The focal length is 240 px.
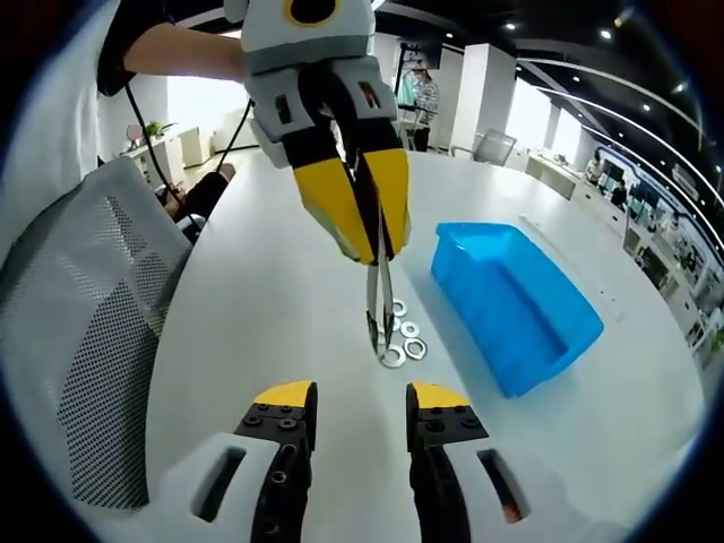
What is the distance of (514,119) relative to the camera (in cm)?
313.3

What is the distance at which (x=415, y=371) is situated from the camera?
0.525ft

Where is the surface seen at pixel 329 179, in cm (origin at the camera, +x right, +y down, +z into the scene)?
(-1.4, -4.1, 9.4)

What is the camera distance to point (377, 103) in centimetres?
9.9

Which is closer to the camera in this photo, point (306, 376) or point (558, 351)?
point (306, 376)

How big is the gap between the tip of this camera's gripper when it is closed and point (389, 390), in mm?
30

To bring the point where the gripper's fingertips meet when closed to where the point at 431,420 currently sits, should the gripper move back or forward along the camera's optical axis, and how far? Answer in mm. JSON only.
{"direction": "back", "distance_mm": 52}

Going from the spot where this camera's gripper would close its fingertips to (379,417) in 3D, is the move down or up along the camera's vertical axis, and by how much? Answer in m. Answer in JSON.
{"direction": "down", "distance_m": 0.028}

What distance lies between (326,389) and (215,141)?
189.70 inches

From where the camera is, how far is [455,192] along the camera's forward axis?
446mm

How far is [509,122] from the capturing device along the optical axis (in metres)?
3.172

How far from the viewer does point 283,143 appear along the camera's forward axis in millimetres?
91

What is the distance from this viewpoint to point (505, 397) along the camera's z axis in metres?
0.143

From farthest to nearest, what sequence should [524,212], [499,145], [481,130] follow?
1. [481,130]
2. [499,145]
3. [524,212]

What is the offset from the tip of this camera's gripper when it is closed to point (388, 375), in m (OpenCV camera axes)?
(0.014, 0.007, 0.032)

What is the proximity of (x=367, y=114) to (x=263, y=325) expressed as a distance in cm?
16.4

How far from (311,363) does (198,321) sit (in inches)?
4.25

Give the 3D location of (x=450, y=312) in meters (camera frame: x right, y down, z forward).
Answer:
(0.079, 0.033, 0.205)

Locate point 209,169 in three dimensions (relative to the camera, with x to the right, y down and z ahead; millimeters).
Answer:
(-2304, -1618, 2788)

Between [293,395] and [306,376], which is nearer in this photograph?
[293,395]

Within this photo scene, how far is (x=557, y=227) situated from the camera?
41.2cm

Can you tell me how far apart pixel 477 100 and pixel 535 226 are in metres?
4.075

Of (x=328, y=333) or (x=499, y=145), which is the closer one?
(x=328, y=333)

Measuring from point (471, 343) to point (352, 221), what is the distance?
0.490 feet

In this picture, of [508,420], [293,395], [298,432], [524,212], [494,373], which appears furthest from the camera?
[524,212]

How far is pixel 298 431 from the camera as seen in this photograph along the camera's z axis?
69mm

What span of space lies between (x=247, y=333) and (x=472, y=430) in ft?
0.546
